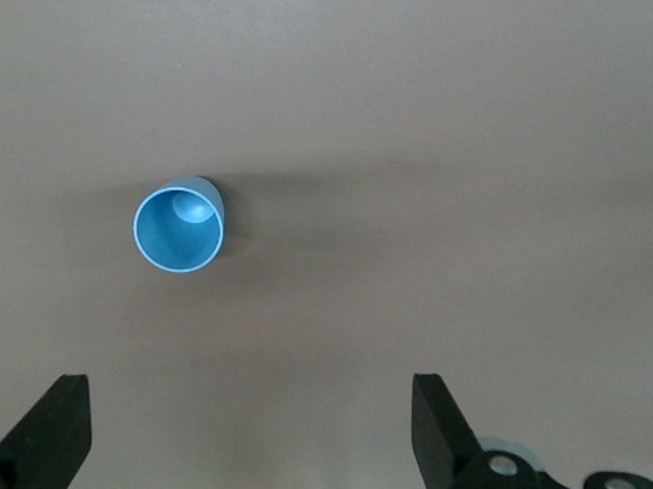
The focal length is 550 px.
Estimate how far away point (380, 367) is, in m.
0.630
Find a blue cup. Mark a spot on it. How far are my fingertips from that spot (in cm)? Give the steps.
Where the fingertips would meet: pixel (253, 385), depth ≈ 16.4 cm
Blue cup: pixel (178, 221), depth ≈ 56.9 cm
Forward = object depth - fingertip depth = 56.9 - 16.4 = 40.5 cm
Right of the fingertips ≈ -10.3 cm
Down from the fingertips ≈ -1.8 cm
Straight-line distance = sqrt(forward^2 + right^2 + down^2) = sqrt(40.5^2 + (-10.3)^2 + (-1.8)^2) = 41.8 cm
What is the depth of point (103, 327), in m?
0.606
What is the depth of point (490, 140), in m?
0.568
